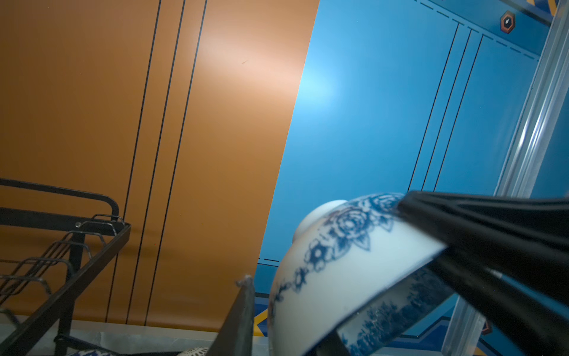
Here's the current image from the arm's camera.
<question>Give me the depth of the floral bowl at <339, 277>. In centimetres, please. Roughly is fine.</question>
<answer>Depth: 6 centimetres.</answer>
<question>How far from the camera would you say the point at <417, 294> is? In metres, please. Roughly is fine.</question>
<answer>Estimated at 0.13 metres.</answer>
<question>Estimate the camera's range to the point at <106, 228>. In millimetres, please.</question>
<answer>That's 238 millimetres.</answer>
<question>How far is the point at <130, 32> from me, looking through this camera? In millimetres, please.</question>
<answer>I'd estimate 346 millimetres.</answer>
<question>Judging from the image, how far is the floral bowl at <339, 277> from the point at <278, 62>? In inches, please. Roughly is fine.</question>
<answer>~16 inches</answer>
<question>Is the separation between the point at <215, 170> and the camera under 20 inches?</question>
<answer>Yes</answer>
